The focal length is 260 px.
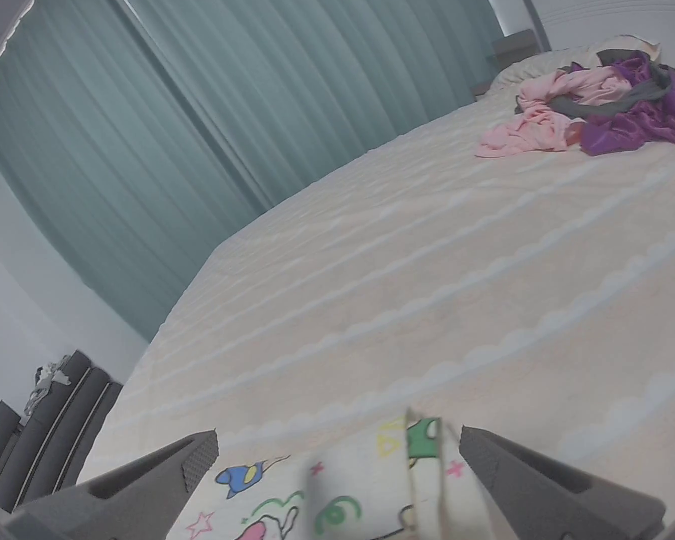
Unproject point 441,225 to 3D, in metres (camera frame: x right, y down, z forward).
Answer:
(0.126, -0.055, 0.306)

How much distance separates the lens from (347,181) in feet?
2.632

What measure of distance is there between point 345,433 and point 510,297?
157 millimetres

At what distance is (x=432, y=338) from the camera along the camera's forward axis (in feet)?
0.608

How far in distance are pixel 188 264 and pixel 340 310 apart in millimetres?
1738

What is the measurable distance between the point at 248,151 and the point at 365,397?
1.479m

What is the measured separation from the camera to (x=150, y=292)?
1.730 m

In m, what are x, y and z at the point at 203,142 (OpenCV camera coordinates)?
(-0.735, -0.729, 1.301)

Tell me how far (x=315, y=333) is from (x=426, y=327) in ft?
0.387

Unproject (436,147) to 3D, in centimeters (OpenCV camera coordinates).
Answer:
(24.6, -31.3, 61.6)

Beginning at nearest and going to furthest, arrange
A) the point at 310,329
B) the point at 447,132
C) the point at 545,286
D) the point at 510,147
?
the point at 545,286 < the point at 310,329 < the point at 510,147 < the point at 447,132

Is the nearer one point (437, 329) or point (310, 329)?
point (437, 329)

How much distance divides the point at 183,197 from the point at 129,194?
15.32 inches

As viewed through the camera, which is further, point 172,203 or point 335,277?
point 172,203

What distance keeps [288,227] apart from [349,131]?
0.928 metres

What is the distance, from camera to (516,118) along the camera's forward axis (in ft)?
1.426

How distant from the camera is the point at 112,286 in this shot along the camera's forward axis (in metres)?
1.641

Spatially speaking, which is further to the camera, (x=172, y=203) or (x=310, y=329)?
(x=172, y=203)

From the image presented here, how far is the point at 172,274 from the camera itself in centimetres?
168.7

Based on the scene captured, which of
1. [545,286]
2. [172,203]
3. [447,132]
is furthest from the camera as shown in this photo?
[172,203]

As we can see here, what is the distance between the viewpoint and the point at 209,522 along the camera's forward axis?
0.100m

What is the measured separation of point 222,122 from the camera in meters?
1.251

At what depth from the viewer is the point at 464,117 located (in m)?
0.789
